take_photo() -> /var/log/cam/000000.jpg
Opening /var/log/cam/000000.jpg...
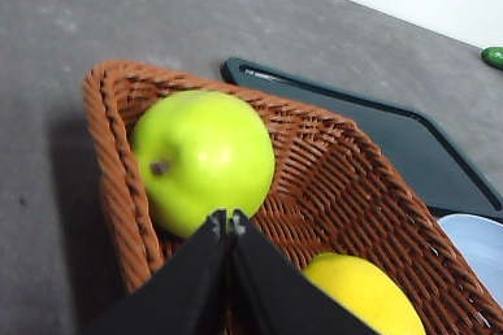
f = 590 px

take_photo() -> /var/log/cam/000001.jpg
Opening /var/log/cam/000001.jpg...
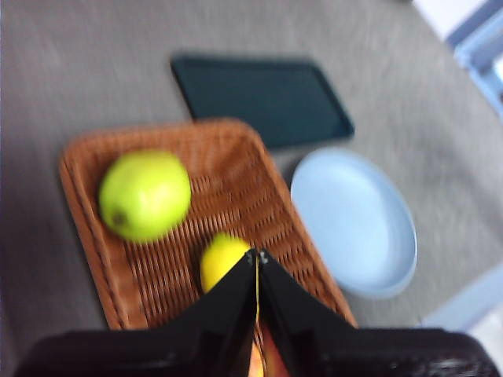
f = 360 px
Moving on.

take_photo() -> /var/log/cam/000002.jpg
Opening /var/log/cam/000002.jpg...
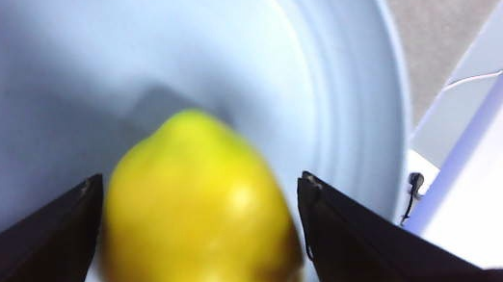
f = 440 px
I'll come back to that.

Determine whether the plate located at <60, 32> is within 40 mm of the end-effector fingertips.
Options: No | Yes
No

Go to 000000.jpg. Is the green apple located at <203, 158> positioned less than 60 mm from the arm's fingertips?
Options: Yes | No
No

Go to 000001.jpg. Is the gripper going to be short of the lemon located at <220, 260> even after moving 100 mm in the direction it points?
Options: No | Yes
Yes

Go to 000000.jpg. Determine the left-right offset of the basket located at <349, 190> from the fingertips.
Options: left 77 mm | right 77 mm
right 77 mm

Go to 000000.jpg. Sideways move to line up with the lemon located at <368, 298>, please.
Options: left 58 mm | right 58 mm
right 58 mm

